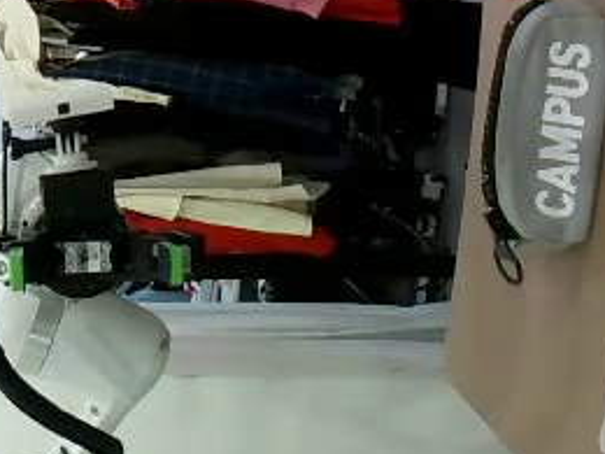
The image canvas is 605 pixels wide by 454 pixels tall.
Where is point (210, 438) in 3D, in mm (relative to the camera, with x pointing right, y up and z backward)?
(-202, -475, -1858)

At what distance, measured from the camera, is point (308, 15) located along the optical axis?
1.756 m

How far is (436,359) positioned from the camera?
207.3 cm

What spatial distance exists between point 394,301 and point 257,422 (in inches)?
38.28

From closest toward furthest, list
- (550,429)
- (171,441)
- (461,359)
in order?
(550,429) → (461,359) → (171,441)

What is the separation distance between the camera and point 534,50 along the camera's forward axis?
2.218 ft

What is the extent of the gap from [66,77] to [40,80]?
0.064 m

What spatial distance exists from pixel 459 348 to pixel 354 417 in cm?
103.4

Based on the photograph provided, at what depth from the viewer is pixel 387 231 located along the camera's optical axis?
284.3 centimetres

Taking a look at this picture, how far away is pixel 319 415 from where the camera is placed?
1.916 metres

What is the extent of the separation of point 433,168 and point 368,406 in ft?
4.373

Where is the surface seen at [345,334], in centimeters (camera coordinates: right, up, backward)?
(11.3, -27.1, -216.6)

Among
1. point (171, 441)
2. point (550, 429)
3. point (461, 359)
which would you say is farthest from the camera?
point (171, 441)

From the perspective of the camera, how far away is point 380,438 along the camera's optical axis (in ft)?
6.456

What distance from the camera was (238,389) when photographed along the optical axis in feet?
6.096

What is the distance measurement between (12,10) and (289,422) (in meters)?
1.121

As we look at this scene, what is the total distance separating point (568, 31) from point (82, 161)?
15.87 inches

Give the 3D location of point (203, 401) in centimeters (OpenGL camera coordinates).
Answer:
(-21.6, -38.6, -184.2)

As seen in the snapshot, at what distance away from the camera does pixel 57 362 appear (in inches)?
27.32

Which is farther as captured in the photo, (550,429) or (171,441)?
(171,441)

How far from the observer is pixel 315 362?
1.953 m
